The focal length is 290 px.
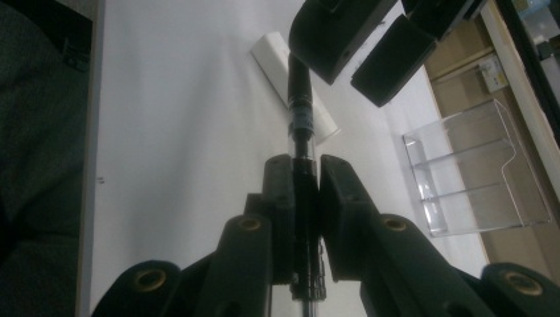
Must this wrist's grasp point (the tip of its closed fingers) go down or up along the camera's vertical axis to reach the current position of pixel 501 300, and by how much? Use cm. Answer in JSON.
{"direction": "down", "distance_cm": 1.8}

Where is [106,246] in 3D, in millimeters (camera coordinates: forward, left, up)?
(120, 73, -37)

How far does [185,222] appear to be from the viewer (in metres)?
0.145

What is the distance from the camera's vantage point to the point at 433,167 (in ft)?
1.071

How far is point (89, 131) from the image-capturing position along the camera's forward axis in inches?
5.15

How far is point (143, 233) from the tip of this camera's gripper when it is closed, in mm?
78

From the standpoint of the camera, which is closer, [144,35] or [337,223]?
[337,223]

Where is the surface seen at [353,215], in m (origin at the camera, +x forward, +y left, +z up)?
(0.074, -0.019, -0.015)

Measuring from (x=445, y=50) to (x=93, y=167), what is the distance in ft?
6.280

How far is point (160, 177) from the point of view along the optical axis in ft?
0.470

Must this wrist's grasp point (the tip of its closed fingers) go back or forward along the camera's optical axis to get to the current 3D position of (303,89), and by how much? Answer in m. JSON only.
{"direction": "forward", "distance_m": 0.020}

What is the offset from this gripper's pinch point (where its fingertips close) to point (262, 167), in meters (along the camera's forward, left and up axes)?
(0.077, 0.020, 0.003)

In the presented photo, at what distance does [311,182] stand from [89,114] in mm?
110

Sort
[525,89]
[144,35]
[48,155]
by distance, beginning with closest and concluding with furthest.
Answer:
[144,35] < [48,155] < [525,89]

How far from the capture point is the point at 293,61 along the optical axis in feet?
0.494

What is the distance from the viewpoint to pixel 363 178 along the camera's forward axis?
0.882 ft

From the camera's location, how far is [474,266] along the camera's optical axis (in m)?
0.394

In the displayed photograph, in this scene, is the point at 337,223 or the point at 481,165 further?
the point at 481,165

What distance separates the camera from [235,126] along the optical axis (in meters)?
0.186

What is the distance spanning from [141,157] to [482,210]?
31.7cm

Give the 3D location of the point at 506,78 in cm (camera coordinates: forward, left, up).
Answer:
(133.8, -107.1, 38.2)

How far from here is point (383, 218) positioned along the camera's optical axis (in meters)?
0.074

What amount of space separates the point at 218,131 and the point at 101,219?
7.9cm

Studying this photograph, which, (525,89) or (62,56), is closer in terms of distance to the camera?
(62,56)

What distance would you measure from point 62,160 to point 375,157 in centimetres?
27.1

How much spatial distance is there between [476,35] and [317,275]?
1.857m

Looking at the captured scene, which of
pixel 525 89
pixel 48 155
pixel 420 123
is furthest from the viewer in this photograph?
pixel 525 89
